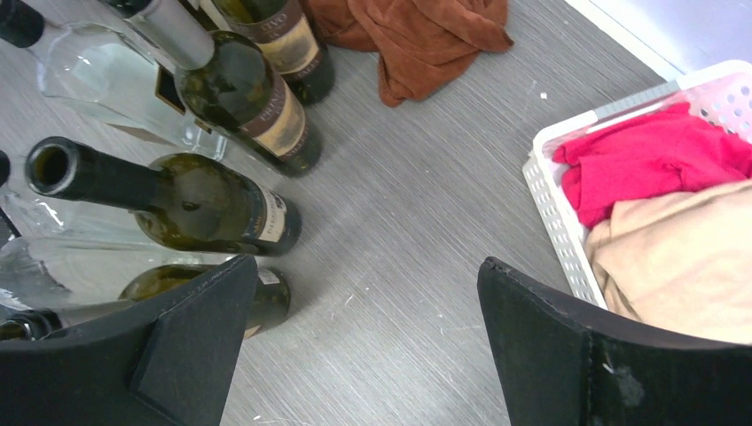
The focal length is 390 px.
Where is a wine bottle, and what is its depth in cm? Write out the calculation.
Location: (202, 209)
Edge pixels: (157, 241), (168, 155)
Size in pixels = √((168 - 157)² + (241 - 155)²) = 87 px
Actual size ≈ 6.1 cm
Distance = focal length · actual size / size in pixels = 390 · 6.1 / 87 = 27.3 cm
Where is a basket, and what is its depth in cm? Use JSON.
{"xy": [716, 88], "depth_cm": 36.3}
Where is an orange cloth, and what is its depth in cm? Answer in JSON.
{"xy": [429, 35], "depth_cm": 44.2}
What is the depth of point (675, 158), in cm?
34.6
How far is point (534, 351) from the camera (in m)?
0.098
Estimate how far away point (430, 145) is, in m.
0.455
